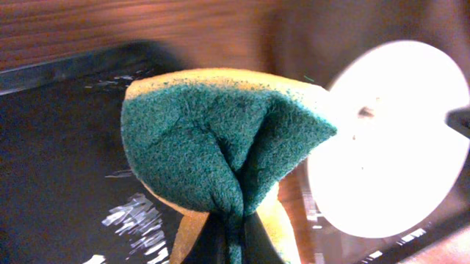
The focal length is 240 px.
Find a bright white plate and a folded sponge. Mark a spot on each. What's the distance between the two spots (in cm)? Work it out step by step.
Bright white plate: pixel (397, 139), depth ≈ 24.9 cm
Folded sponge: pixel (220, 147), depth ≈ 8.6 cm
Offset in the image plane ≈ 17.6 cm
Depth offset = 24.9 - 8.6 = 16.3 cm
Total distance = sqrt(offset in the image plane^2 + depth offset^2) = sqrt(17.6^2 + 16.3^2) = 24.0 cm
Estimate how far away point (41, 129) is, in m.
0.161
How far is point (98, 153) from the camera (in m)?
0.174
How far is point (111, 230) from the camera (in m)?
0.189
